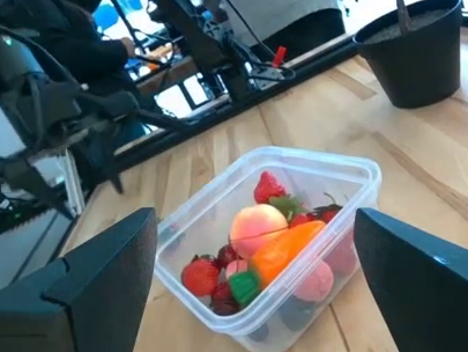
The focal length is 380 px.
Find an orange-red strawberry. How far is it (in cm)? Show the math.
Location: (269, 189)
Edge pixels: (255, 200), (277, 181)
Size in the image = sqrt((277 - 255)**2 + (200 - 181)**2) = 29 px
True size ~ 2.9 cm
Distance from the camera = focal length * true size / size in the image = 380 * 2.9 / 29 = 38.0 cm
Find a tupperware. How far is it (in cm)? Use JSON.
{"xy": [272, 322], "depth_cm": 24.9}
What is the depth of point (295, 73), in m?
0.749
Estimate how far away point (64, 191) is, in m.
0.814
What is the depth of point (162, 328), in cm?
35.2
